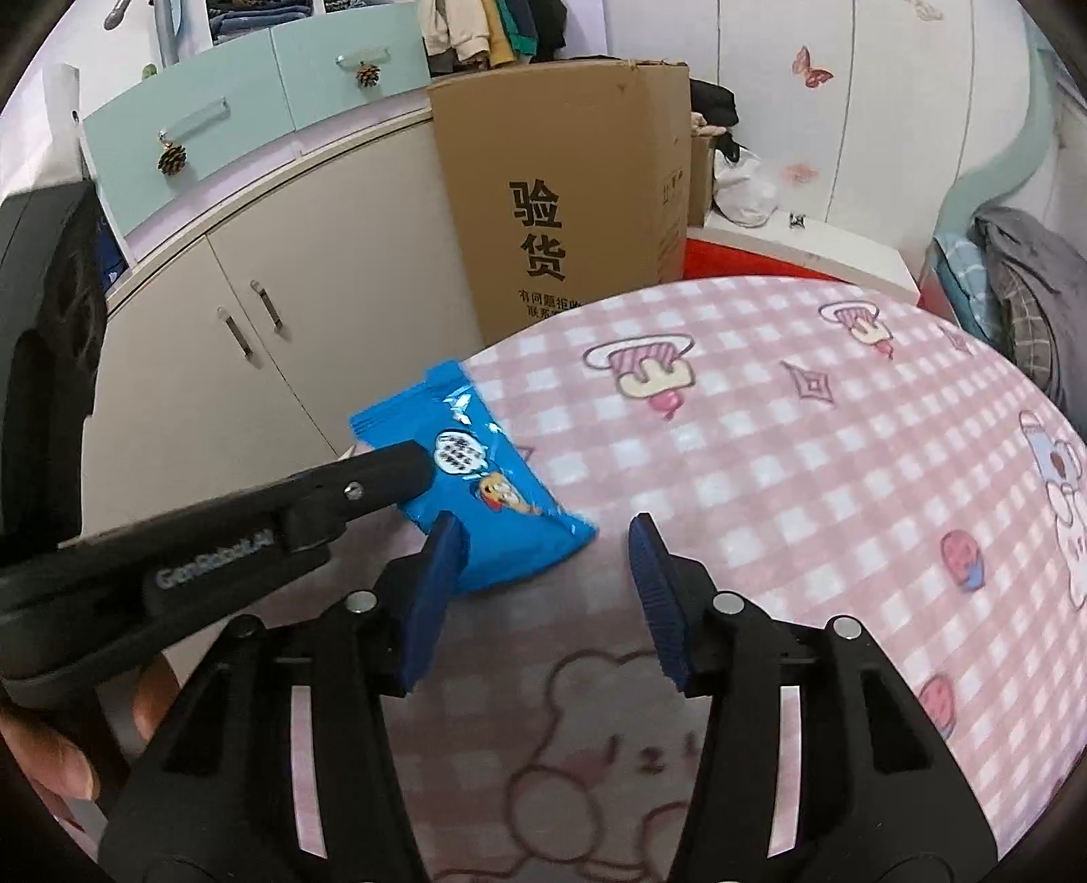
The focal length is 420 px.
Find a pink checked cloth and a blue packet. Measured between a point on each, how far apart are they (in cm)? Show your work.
Pink checked cloth: at (821, 443), depth ≈ 14.3 cm
Blue packet: at (518, 532), depth ≈ 12.5 cm
Offset in the image plane ≈ 12.2 cm
Depth offset = 14.3 - 12.5 = 1.8 cm
Distance = sqrt(offset in the image plane^2 + depth offset^2) = sqrt(12.2^2 + 1.8^2) = 12.3 cm
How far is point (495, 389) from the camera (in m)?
0.181
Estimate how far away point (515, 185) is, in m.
0.703
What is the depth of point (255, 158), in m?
0.487
